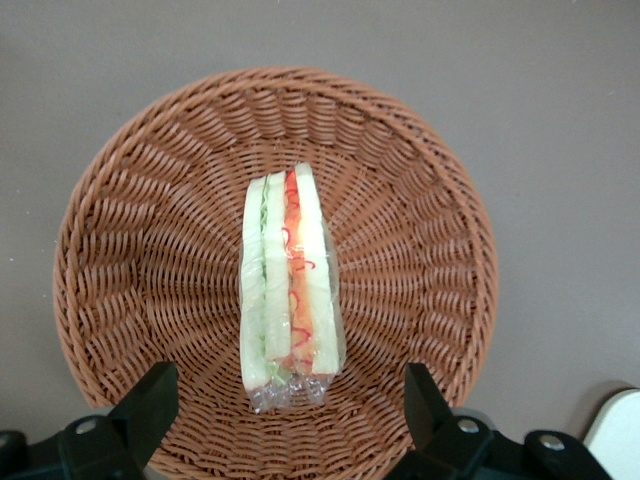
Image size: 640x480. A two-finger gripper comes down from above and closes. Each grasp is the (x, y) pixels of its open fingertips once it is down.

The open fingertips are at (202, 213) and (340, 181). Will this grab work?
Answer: No

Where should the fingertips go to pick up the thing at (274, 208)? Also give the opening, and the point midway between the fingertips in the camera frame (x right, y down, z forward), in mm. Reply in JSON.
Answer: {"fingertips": [[229, 314], [348, 275]], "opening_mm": 69, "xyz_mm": [-19, 27, 213]}

